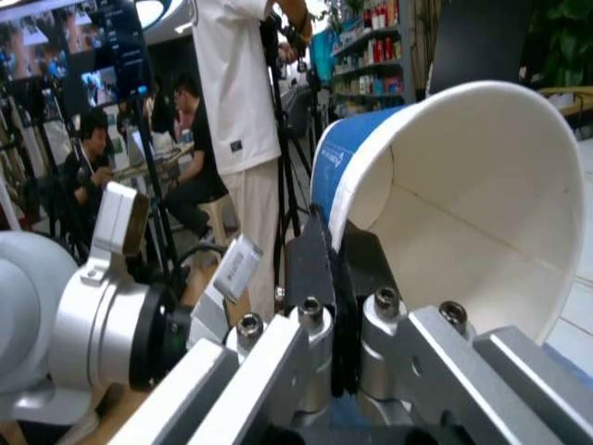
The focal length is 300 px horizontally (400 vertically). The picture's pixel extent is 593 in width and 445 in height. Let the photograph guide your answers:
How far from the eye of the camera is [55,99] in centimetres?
199.2

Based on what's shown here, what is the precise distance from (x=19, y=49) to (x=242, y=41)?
5.647 ft

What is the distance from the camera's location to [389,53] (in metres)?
3.078

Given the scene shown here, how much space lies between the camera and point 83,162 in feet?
6.831

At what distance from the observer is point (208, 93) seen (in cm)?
118.5

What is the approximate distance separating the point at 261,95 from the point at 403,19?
2353mm

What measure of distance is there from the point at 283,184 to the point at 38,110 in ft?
5.859

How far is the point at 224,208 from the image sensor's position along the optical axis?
9.140 feet

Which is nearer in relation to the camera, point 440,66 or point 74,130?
point 440,66

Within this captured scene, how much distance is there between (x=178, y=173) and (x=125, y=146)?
0.482 metres

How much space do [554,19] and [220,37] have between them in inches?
90.56

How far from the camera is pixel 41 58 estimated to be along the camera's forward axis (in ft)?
6.320

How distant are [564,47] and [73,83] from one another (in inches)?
130.96

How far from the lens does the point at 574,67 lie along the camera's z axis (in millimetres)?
2020

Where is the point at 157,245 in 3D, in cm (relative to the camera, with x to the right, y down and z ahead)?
(-116.0, 12.6, 253.6)

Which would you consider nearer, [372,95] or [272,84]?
[272,84]

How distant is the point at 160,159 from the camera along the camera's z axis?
2.578 m

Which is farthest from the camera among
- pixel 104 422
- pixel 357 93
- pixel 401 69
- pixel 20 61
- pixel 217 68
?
pixel 357 93

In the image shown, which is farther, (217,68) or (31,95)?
(31,95)

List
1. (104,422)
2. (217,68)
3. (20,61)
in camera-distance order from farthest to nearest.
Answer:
(20,61) → (104,422) → (217,68)

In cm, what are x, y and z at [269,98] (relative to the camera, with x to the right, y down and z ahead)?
(-10.5, -39.2, 123.7)

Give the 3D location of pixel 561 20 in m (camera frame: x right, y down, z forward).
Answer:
(1.795, -1.033, 2.007)

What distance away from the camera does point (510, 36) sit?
3.925ft
